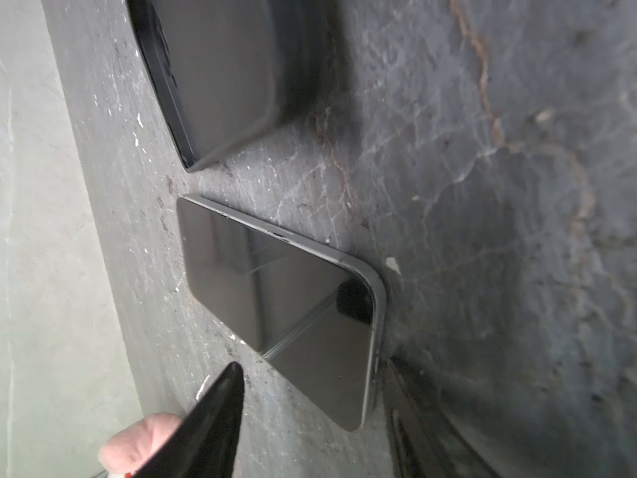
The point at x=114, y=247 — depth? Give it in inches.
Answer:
15.7
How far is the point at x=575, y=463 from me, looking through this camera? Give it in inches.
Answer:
2.7
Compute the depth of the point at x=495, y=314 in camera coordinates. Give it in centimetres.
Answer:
7.2
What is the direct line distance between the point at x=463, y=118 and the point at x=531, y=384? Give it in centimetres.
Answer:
6.6
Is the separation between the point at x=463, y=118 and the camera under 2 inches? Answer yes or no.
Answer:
No
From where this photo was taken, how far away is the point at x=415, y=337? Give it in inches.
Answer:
3.6
